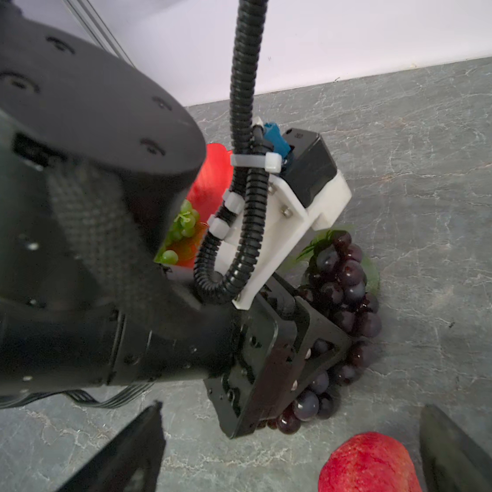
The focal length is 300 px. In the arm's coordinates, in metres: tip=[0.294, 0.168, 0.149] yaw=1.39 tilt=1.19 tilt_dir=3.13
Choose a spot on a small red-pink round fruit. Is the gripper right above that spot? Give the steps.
Small red-pink round fruit: at (370, 479)
Going straight down, the gripper lands at: (350, 457)
Offset right in the image: about 0.010 m
Offset up in the image: about -0.008 m
Image right, in the arm's axes = (cos(yaw), sin(yaw)) = (cos(1.39), sin(1.39)) = (0.180, 0.984)
Image up, in the arm's axes = (-sin(yaw), cos(yaw)) = (-0.984, 0.180)
Move = offset right * image right + offset up * image up = 0.010 * (0.180, 0.984) + (-0.008) * (-0.984, 0.180) = (0.010, 0.008) m
Target = tip + move = (0.294, 0.168) + (0.010, 0.008) = (0.304, 0.176) m
Distance to move = sqrt(0.010^2 + 0.008^2) = 0.013 m
Lined up (within 0.02 m)? 0.013 < 0.02, so yes
